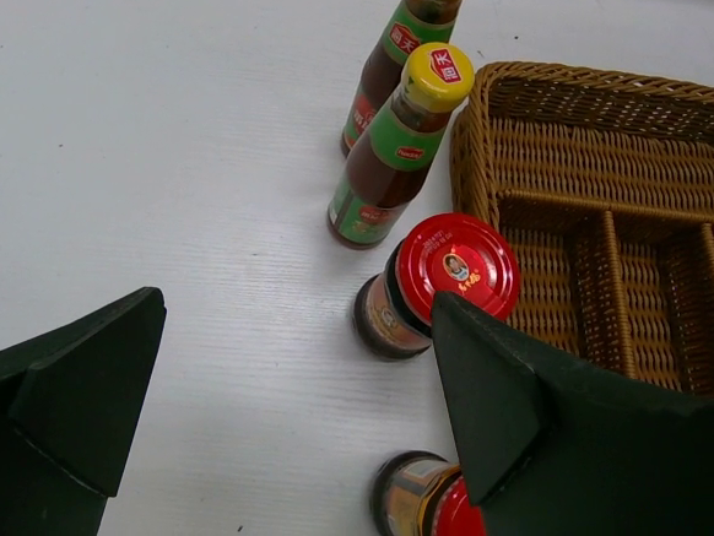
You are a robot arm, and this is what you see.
the red-lidded jar @ (454, 269) left or right of hand:
right
approach-axis distance from the jaw tips to the red-lidded jar @ (454, 269):
68 mm
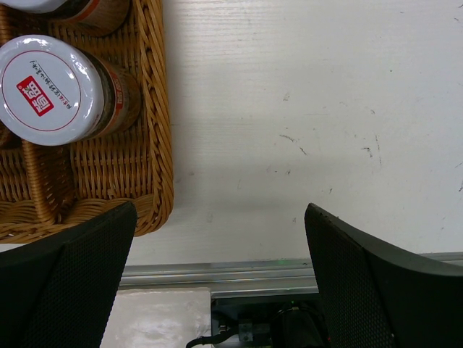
the white-lidded jar left or right of hand:
left
approach-axis distance from the jaw tips to the white-lidded jar:
57 mm
